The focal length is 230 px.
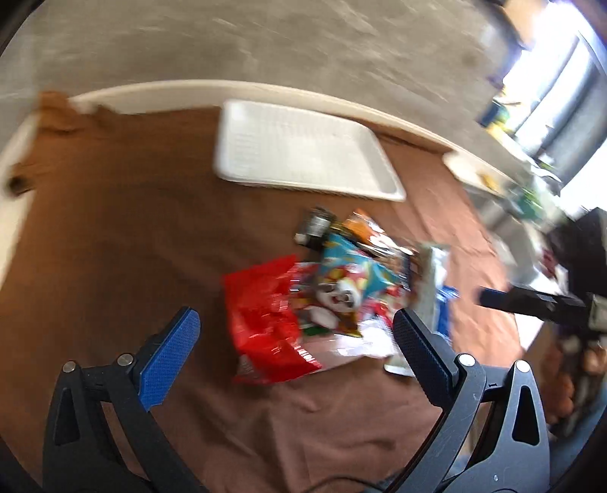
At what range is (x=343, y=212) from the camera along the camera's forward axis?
12.23 inches

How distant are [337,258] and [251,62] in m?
0.327

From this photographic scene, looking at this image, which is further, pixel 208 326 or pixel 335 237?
pixel 335 237

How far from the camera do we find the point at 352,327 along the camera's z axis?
19.4 centimetres

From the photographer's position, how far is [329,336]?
0.208 meters

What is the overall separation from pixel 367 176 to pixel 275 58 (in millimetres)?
254

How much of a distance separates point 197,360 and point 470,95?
73.6 centimetres

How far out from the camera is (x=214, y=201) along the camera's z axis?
25.3 cm

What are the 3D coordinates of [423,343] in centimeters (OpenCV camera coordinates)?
(4.8, 3.8, 7.5)

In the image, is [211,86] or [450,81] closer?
[211,86]

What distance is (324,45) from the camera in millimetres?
278

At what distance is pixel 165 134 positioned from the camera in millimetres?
279

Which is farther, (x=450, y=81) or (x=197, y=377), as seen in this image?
(x=450, y=81)

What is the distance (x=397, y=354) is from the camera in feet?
0.752

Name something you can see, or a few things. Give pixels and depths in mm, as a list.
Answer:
- brown cloth [114,235]: 191 mm
- white tray [304,152]: 352 mm
- red packet [266,322]: 173 mm

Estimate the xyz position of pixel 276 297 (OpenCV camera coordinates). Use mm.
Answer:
(-18, 44, 185)

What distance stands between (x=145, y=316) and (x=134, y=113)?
1.089 feet

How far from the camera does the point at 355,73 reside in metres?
0.336
